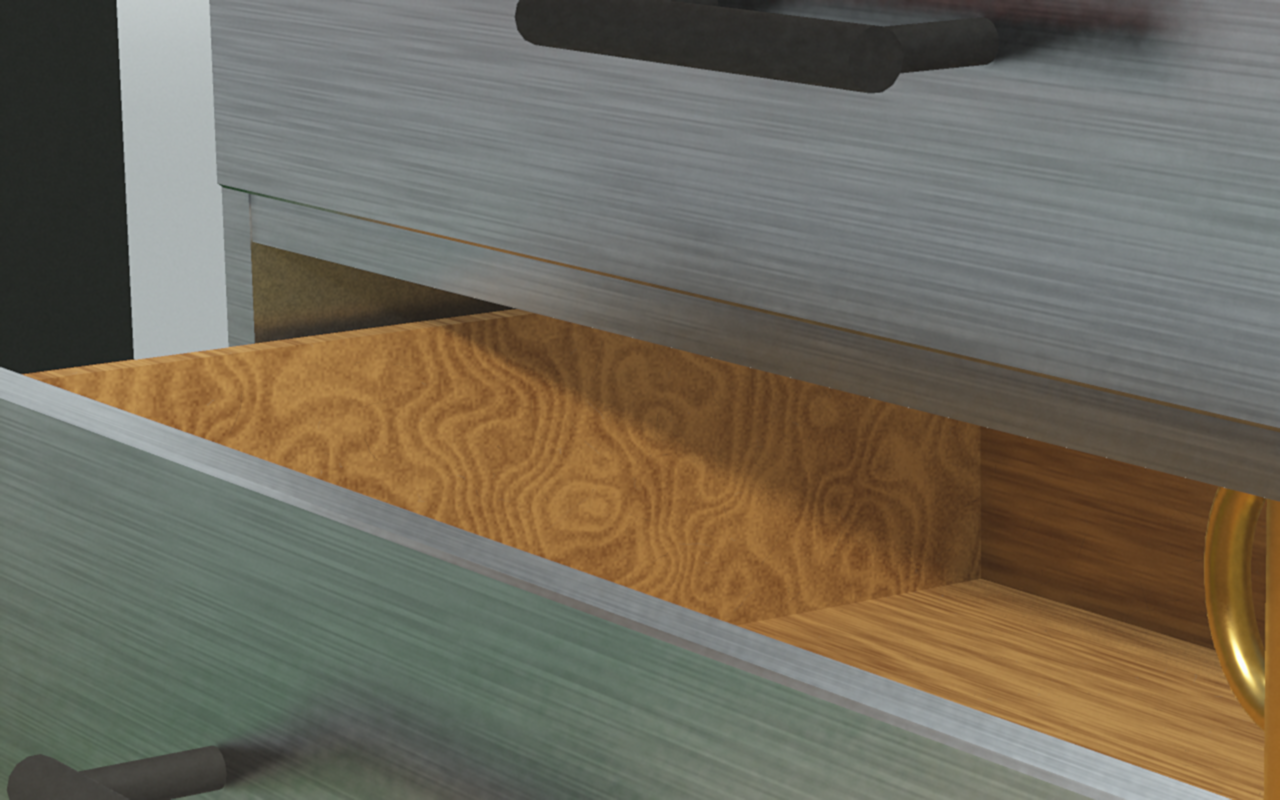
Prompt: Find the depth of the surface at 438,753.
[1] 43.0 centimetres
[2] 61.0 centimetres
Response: 2

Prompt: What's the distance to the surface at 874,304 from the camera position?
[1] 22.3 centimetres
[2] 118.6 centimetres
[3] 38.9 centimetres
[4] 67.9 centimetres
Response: 4

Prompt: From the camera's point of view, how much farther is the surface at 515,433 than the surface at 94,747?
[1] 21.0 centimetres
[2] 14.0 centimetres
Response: 1

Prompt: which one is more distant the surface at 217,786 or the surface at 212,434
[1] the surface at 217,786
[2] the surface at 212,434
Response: 2

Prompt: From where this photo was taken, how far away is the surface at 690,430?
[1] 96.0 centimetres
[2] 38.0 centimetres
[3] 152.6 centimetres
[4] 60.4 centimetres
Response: 1

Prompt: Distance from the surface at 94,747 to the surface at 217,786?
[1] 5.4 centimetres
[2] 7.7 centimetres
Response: 1

